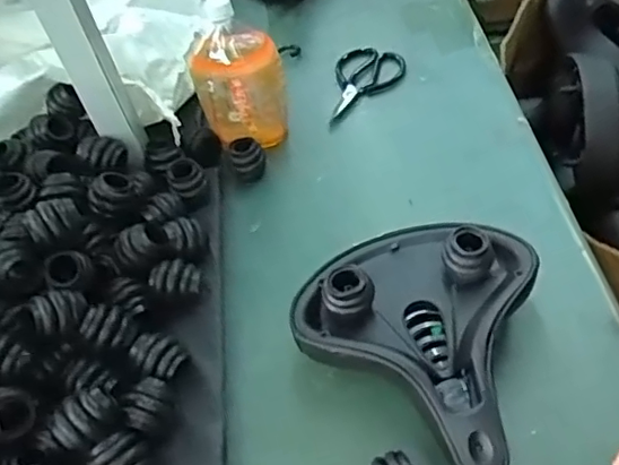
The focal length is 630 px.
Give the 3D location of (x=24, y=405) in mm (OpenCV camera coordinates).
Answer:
(-239, 145, 559)

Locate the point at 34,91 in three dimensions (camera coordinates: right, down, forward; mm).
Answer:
(-347, -180, 832)

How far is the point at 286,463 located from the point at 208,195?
342 millimetres

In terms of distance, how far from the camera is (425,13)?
3.406ft

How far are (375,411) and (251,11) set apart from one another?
2.521ft

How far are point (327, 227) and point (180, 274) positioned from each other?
7.37 inches

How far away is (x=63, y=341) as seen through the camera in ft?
2.03

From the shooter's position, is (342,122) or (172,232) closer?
(172,232)

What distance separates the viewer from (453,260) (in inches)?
23.66

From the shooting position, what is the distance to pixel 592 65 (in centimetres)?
91.1

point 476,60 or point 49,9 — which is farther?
point 476,60

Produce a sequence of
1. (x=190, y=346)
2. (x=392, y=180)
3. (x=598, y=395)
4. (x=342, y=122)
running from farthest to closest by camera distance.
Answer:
(x=342, y=122) → (x=392, y=180) → (x=190, y=346) → (x=598, y=395)

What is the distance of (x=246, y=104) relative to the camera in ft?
2.62

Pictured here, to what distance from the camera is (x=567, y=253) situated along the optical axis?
68.0cm

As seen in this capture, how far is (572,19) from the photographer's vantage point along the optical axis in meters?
1.07

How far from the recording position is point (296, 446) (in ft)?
1.94

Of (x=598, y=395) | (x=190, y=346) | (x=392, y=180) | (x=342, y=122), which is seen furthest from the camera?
(x=342, y=122)

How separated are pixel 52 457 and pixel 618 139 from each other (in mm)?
839

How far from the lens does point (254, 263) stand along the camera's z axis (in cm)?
74.0

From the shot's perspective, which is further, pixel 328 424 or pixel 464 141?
pixel 464 141

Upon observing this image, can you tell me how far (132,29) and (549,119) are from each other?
67.7 centimetres

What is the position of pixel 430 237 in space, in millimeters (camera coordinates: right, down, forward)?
(127, 5, 649)

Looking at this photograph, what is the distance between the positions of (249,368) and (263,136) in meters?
0.33
